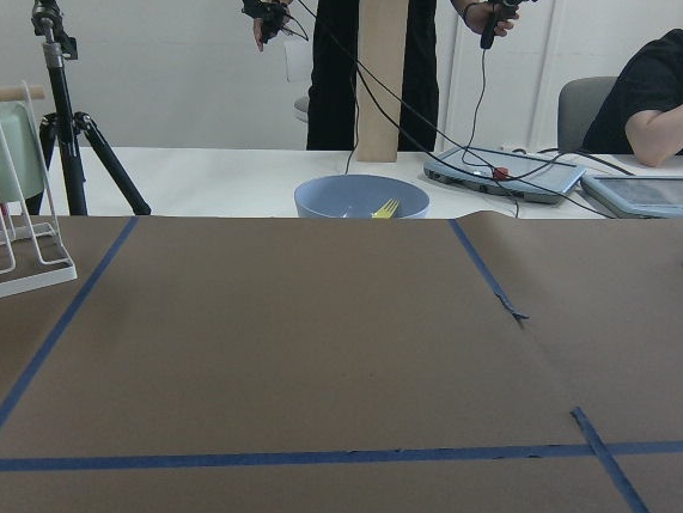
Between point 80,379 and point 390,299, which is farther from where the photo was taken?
point 390,299

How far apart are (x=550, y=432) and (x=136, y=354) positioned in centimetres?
31.5

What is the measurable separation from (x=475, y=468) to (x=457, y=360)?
112 millimetres

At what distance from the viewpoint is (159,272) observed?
1.851 ft

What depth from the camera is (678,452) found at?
367 mm

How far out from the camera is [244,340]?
1.523 feet

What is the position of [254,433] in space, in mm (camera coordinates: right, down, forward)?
(-58, 118, 370)

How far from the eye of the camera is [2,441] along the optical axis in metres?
0.356

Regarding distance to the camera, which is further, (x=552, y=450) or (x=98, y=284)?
(x=98, y=284)

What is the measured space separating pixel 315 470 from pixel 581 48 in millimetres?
2617

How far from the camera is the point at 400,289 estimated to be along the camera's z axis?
549 mm

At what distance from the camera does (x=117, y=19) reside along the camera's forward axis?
2.205m

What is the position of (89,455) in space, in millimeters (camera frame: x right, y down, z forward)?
(-159, 125, 348)

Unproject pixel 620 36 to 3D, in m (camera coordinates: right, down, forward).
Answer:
(1.236, -0.977, 2.468)

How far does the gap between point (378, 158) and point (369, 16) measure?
0.988 feet

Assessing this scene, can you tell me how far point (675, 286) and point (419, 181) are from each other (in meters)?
0.637

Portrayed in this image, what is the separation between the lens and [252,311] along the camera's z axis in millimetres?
504

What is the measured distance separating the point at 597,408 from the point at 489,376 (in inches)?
3.09

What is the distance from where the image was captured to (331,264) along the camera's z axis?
1.939 feet

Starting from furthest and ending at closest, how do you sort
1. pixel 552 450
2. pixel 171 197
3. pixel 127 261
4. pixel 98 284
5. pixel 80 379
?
pixel 171 197 → pixel 127 261 → pixel 98 284 → pixel 80 379 → pixel 552 450

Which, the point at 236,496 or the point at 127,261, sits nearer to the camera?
the point at 236,496

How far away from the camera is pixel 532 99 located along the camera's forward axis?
2.556 meters

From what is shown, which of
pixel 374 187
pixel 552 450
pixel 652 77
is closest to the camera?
pixel 552 450
